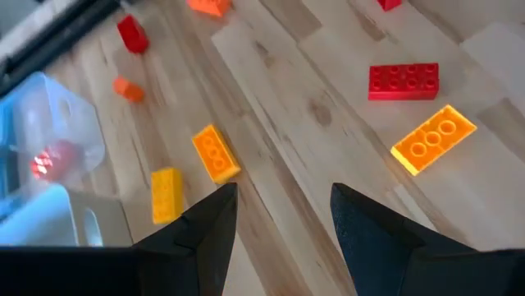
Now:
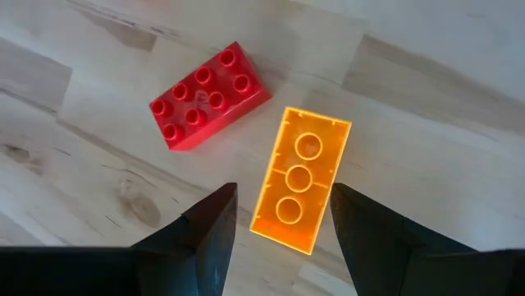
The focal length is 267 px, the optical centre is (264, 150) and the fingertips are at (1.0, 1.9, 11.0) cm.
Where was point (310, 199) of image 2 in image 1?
[432, 150]
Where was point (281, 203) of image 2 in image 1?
[415, 145]
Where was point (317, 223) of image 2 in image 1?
[429, 161]
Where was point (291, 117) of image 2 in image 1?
[446, 110]
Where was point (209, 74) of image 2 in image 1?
[415, 70]
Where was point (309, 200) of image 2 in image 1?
[431, 151]
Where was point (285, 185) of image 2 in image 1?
[423, 138]
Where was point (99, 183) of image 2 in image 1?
[302, 89]
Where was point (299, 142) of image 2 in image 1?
[443, 123]
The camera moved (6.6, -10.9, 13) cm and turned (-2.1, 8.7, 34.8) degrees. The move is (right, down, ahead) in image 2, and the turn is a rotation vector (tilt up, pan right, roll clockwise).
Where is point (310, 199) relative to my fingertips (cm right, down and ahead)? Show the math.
Same point in image 1: (432, 150)
Lens distortion: small
With the camera's turn undone = (432, 150) rotated by (2.1, -8.7, -34.8) degrees = (353, 63)
Shift in y = 63 − 199 = -136 px
Pixels from centre = 63 − 150 = -87 px
Depth = (focal length × move down − pixels from centre × move ahead) ÷ shift = (267 × (-10.9) − (-87) × 13) ÷ (-136) = (-2910.3 − (-1131)) ÷ (-136) = -1779.3 ÷ (-136) = 13.1 cm
Right of the camera = (x − centre x) × depth ÷ focal length = (310 − 264) × 13.1 ÷ 267 = 2.3 cm
Down from the camera = (y − centre y) × depth ÷ focal length = (199 − 150) × 13.1 ÷ 267 = 2.4 cm
Offset = (right, down, depth) − fingertips = (2.3, 2.4, 13.1) − (1.0, 1.9, 11.0) = (1.3, 0.5, 2.1) cm
Between the fingers? no
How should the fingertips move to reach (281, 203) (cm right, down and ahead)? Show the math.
Same point in image 1: (415, 145)
Lens distortion: small
With the camera's turn undone = (415, 145) rotated by (2.1, -8.7, -34.8) degrees = (338, 67)
Shift in y = 67 − 203 = -136 px
Pixels from centre = 67 − 150 = -83 px
Depth = (focal length × move down − pixels from centre × move ahead) ÷ shift = (267 × (-10.9) − (-83) × 13) ÷ (-136) = (-2910.3 − (-1079)) ÷ (-136) = -1831.3 ÷ (-136) = 13.5 cm
Right of the camera = (x − centre x) × depth ÷ focal length = (281 − 264) × 13.5 ÷ 267 = 0.9 cm
Down from the camera = (y − centre y) × depth ÷ focal length = (203 − 150) × 13.5 ÷ 267 = 2.7 cm
Offset = (right, down, depth) − fingertips = (0.9, 2.7, 13.5) − (1.0, 1.9, 11.0) = (-0.1, 0.8, 2.5) cm
Between the fingers? no
